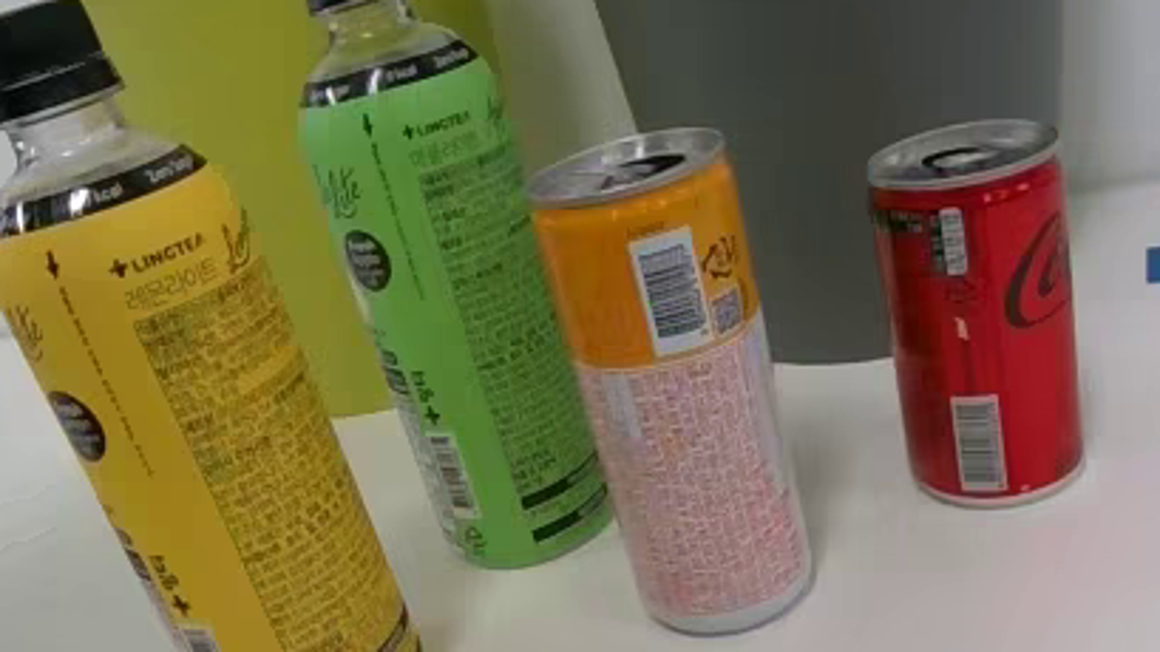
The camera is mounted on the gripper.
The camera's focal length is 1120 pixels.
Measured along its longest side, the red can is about 0.112m.
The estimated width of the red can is 0.048m.
